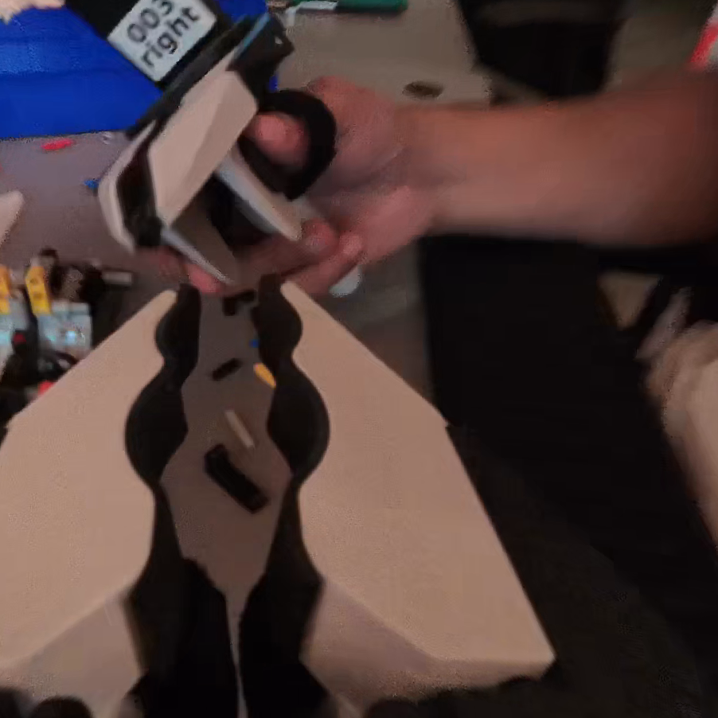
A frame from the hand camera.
Does the camera see point (202, 509) from a shorter distance than point (534, 193)?
a. Yes
b. No
-> a
Which is at less depth: point (65, 251) or point (396, 85)?
a. point (65, 251)
b. point (396, 85)
-> a
Estimate the true distance between point (534, 193) and point (603, 148).
a. 0.062 metres
b. 0.043 metres
-> b
Tell me the distance from the viewpoint to point (234, 122).
a. 0.192 metres
b. 0.315 metres
-> a
Of the two, point (603, 148) and point (163, 37), which is closest to the camera?
a. point (603, 148)
b. point (163, 37)
-> b
